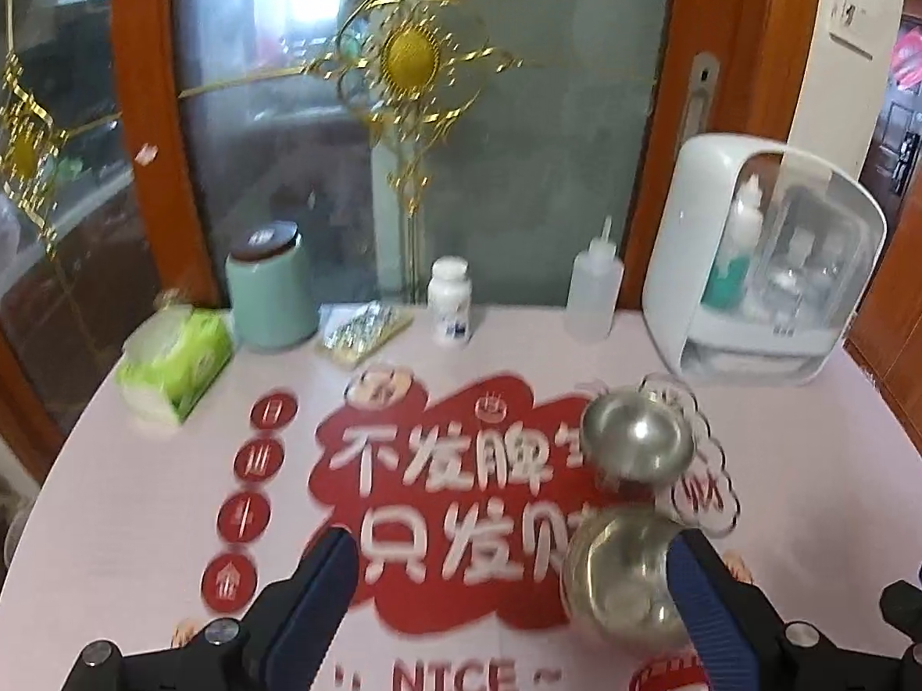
Question: Is the smaller steel bowl at [637, 439]'s width under 20 centimetres? Write 1 for yes and 0 for no.
Answer: 1

Question: Could you tell me how far apart the smaller steel bowl at [637, 439] and the white countertop appliance at [755, 311] really are? Roughly is fine. Spell it out.
Answer: twenty-two centimetres

